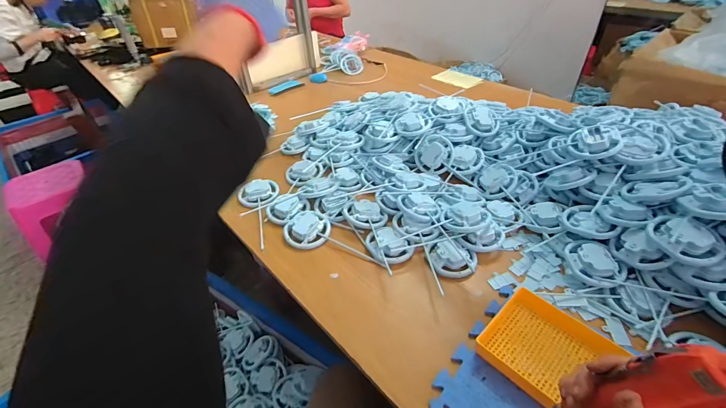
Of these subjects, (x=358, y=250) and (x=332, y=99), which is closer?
(x=358, y=250)

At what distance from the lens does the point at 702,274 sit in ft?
1.947

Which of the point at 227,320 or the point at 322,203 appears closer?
the point at 322,203

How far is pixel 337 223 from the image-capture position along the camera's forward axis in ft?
2.708

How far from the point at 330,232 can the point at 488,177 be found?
0.446m

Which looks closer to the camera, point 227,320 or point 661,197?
point 661,197

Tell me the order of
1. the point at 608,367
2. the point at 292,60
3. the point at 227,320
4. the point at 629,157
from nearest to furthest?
the point at 608,367, the point at 629,157, the point at 227,320, the point at 292,60

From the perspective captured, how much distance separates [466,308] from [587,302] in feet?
0.755

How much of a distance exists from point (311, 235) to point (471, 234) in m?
0.356

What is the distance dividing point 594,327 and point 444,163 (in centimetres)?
50.3

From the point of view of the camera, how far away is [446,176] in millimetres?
984

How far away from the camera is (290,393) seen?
0.936 m

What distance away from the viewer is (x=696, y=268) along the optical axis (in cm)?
59.7

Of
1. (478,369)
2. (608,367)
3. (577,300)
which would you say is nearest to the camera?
(608,367)

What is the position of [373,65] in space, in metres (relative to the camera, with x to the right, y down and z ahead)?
(0.052, -0.724, 1.778)

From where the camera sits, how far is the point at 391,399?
1.732 ft

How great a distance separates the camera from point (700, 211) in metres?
0.620

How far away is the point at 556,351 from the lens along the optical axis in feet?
1.859

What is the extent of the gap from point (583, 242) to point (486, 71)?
7.121 feet

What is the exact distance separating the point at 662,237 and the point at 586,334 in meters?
0.244

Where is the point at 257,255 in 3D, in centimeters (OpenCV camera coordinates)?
(-23.8, 11.6, 76.9)

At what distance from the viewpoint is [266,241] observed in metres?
0.797

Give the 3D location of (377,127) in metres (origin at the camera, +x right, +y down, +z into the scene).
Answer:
(0.044, -0.224, 0.998)
